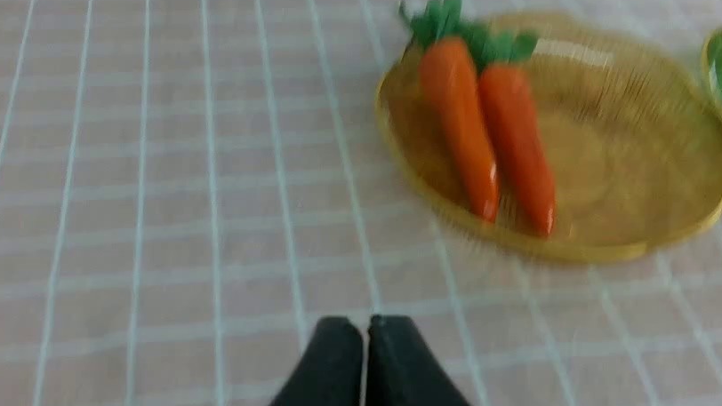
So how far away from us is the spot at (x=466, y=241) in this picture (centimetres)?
About 37.6 cm.
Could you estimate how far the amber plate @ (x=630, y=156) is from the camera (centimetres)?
The depth is 41.9 cm.
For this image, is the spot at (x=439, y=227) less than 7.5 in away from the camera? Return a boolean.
false
